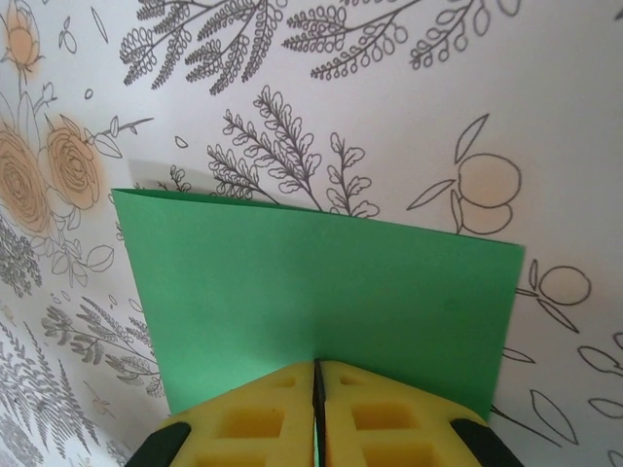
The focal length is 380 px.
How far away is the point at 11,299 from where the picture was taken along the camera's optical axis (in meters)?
0.18

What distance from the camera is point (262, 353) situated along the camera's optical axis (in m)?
0.10

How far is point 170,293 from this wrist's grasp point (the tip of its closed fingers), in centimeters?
4.8

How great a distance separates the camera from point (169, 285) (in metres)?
0.11

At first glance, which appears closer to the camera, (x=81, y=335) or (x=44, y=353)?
(x=81, y=335)

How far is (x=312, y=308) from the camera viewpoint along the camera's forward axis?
8.6cm

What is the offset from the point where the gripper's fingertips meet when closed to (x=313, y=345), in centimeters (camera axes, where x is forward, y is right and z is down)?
(-0.4, -0.1, -0.9)

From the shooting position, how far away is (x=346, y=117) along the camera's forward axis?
0.225ft

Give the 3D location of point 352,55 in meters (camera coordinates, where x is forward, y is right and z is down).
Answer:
(0.064, 0.007, -0.030)

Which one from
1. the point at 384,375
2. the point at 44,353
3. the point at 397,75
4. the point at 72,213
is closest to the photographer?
the point at 397,75

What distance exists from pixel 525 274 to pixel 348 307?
3.5cm

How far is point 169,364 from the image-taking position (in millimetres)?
123

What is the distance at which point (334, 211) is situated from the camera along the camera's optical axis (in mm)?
76

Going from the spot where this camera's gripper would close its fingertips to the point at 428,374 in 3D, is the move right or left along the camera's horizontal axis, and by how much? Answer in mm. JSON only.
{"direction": "right", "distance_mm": 22}

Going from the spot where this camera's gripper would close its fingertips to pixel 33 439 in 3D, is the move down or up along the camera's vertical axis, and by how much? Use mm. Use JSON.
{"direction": "down", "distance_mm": 100}

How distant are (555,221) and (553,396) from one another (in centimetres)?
3.2

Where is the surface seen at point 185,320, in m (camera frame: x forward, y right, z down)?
(0.110, -0.037, 0.025)

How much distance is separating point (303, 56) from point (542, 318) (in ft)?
0.20

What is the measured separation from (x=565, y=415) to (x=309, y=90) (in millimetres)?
74

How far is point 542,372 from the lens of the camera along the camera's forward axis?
0.07 m

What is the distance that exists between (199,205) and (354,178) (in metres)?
0.04

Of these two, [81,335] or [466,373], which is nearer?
[466,373]

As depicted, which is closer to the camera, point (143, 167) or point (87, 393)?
point (143, 167)

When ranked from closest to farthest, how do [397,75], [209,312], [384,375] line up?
[397,75], [384,375], [209,312]

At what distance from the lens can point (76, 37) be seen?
0.10 m

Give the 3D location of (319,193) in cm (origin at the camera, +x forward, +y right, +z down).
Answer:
(7.7, 0.1, -0.8)

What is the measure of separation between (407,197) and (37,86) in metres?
0.12
